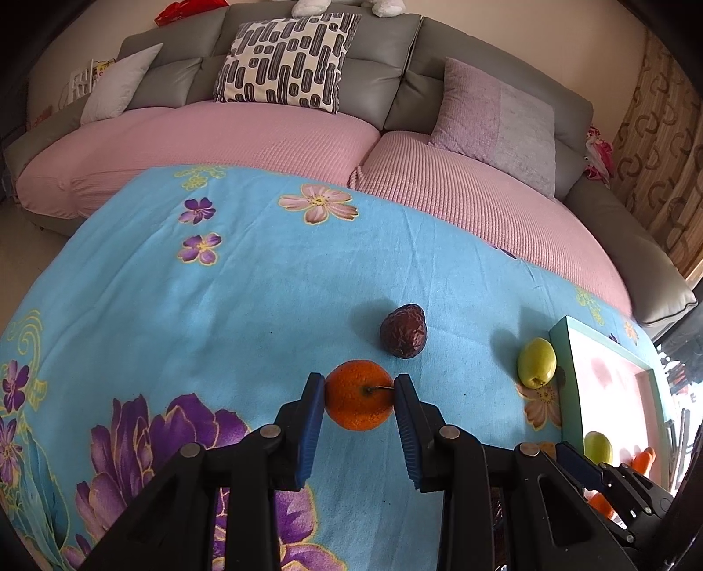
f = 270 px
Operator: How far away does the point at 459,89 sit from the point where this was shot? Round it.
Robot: Roughly 52 centimeters from the viewpoint.
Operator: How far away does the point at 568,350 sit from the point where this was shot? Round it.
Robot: Roughly 21 centimeters from the viewpoint.
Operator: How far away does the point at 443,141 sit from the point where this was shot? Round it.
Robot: Roughly 56 centimeters from the viewpoint.
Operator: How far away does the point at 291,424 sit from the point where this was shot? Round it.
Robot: Roughly 8 centimeters from the viewpoint.
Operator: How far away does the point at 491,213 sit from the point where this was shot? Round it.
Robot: Roughly 39 centimeters from the viewpoint.
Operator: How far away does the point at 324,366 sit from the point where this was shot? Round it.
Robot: Roughly 18 centimeters from the viewpoint.
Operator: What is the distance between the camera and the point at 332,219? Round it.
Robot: The camera is 27 centimeters from the point at 332,219.
